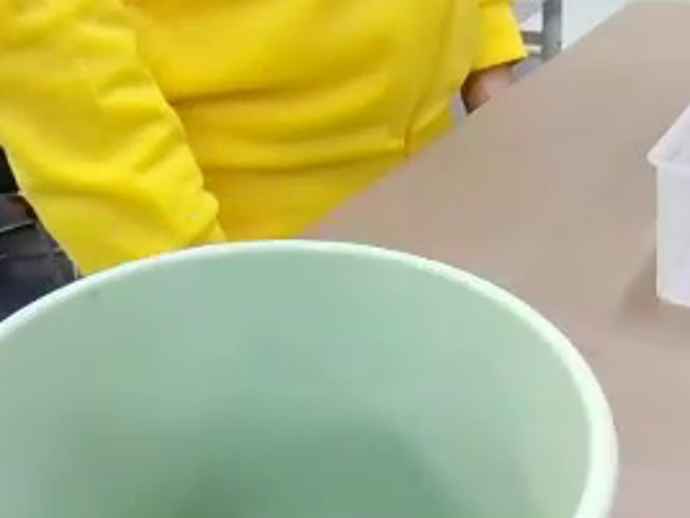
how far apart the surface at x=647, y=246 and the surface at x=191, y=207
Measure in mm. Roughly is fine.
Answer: 250
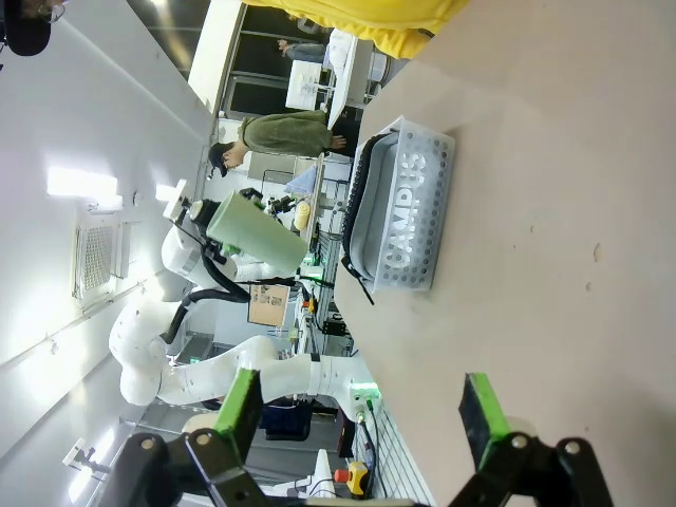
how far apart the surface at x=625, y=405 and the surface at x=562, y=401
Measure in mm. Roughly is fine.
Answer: 71
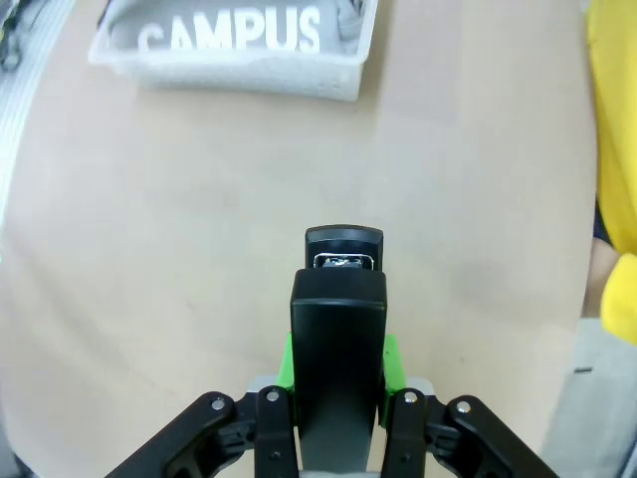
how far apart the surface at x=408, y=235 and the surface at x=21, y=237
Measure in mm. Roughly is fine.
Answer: 460
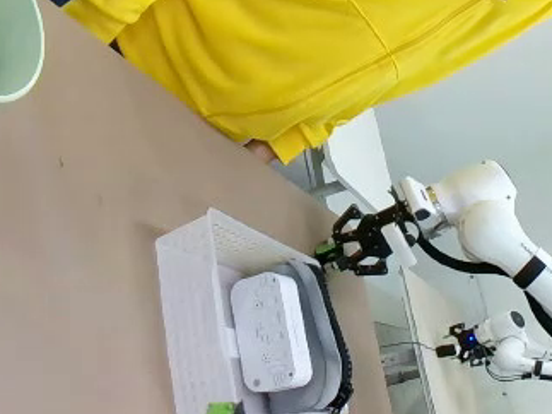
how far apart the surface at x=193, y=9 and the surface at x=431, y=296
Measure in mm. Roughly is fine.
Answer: 1938
